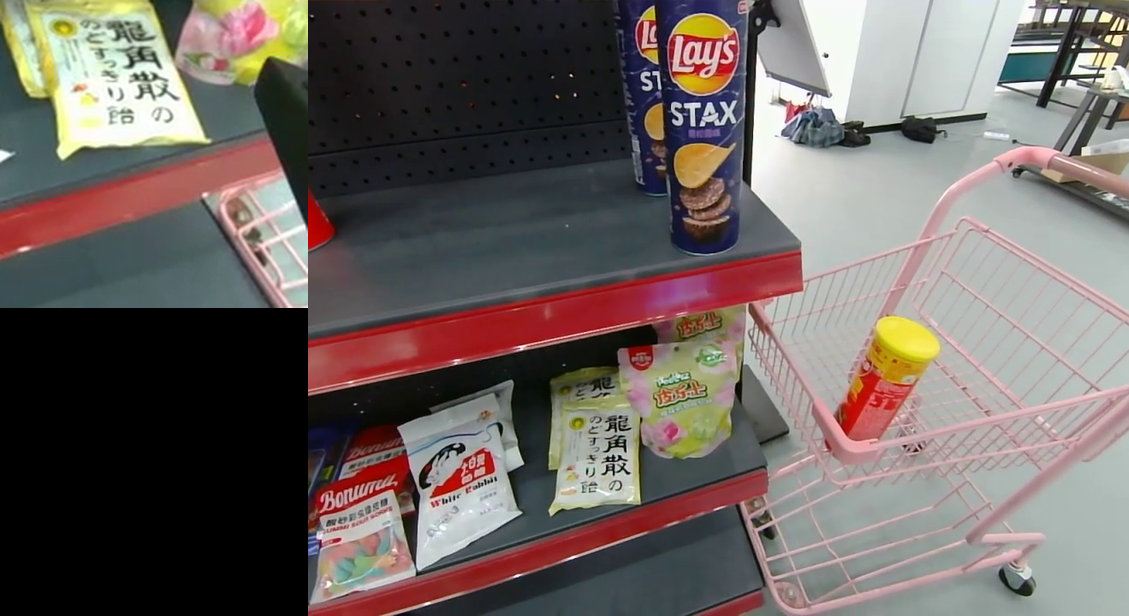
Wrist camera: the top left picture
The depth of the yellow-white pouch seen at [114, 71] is 565 millimetres.
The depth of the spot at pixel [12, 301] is 842 millimetres.
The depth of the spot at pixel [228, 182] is 595 millimetres.
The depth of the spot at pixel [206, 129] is 579 millimetres.
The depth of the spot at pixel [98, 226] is 537 millimetres.
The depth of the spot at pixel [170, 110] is 563 millimetres.
